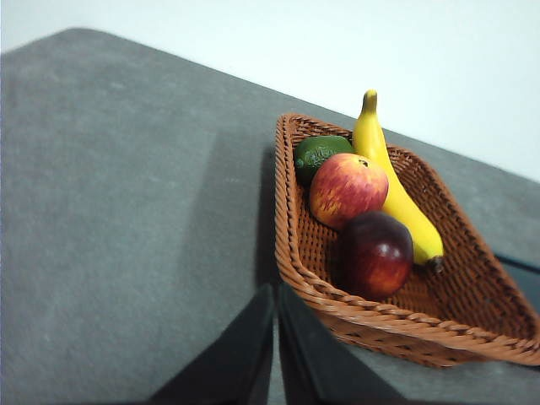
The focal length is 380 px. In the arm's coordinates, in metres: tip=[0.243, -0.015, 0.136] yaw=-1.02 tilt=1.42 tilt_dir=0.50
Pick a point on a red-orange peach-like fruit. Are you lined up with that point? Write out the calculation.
Red-orange peach-like fruit: at (346, 190)
Going straight down, the gripper lands: below the picture
Error right in the picture ≈ 0.079 m
Error up in the picture ≈ 0.204 m
Picture right, in the arm's axes = (cos(yaw), sin(yaw)) = (cos(-1.02), sin(-1.02)) = (0.523, -0.852)
Picture up, in the arm's axes = (-sin(yaw), cos(yaw)) = (0.852, 0.523)
Move = error right · picture right + error up · picture up = 0.079 · (0.523, -0.852) + 0.204 · (0.852, 0.523) = (0.215, 0.039) m
Goal = tip + move = (0.243, -0.015) + (0.215, 0.039) = (0.458, 0.024) m
Distance to move = √(0.215² + 0.039²) = 0.219 m
Lined up (within 0.02 m)? 0.219 ≥ 0.02, so no
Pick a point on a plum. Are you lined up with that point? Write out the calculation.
Plum: at (377, 254)
Going straight down, the gripper lands: below the picture
Error right in the picture ≈ 0.092 m
Error up in the picture ≈ 0.125 m
Picture right, in the arm's axes = (cos(yaw), sin(yaw)) = (cos(-1.02), sin(-1.02)) = (0.523, -0.852)
Picture up, in the arm's axes = (-sin(yaw), cos(yaw)) = (0.852, 0.523)
Move = error right · picture right + error up · picture up = 0.092 · (0.523, -0.852) + 0.125 · (0.852, 0.523) = (0.155, -0.013) m
Goal = tip + move = (0.243, -0.015) + (0.155, -0.013) = (0.398, -0.028) m
Distance to move = √(0.155² + (-0.013)²) = 0.156 m
Lined up (within 0.02 m)? 0.156 ≥ 0.02, so no
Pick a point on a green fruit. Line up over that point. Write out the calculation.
Green fruit: at (318, 155)
Going straight down, the gripper lands: below the picture
Error right in the picture ≈ 0.060 m
Error up in the picture ≈ 0.270 m
Picture right, in the arm's axes = (cos(yaw), sin(yaw)) = (cos(-1.02), sin(-1.02)) = (0.523, -0.852)
Picture up, in the arm's axes = (-sin(yaw), cos(yaw)) = (0.852, 0.523)
Move = error right · picture right + error up · picture up = 0.060 · (0.523, -0.852) + 0.270 · (0.852, 0.523) = (0.261, 0.090) m
Goal = tip + move = (0.243, -0.015) + (0.261, 0.090) = (0.504, 0.075) m
Distance to move = √(0.261² + 0.090²) = 0.276 m
Lined up before moving (within 0.02 m)? 0.276 ≥ 0.02, so no
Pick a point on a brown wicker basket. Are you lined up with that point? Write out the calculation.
Brown wicker basket: at (295, 254)
Going straight down, the gripper lands: below the picture
Error right in the picture ≈ 0.029 m
Error up in the picture ≈ 0.096 m
Picture right, in the arm's axes = (cos(yaw), sin(yaw)) = (cos(-1.02), sin(-1.02)) = (0.523, -0.852)
Picture up, in the arm's axes = (-sin(yaw), cos(yaw)) = (0.852, 0.523)
Move = error right · picture right + error up · picture up = 0.029 · (0.523, -0.852) + 0.096 · (0.852, 0.523) = (0.097, 0.026) m
Goal = tip + move = (0.243, -0.015) + (0.097, 0.026) = (0.340, 0.011) m
Distance to move = √(0.097² + 0.026²) = 0.100 m
Lined up (within 0.02 m)? 0.100 ≥ 0.02, so no
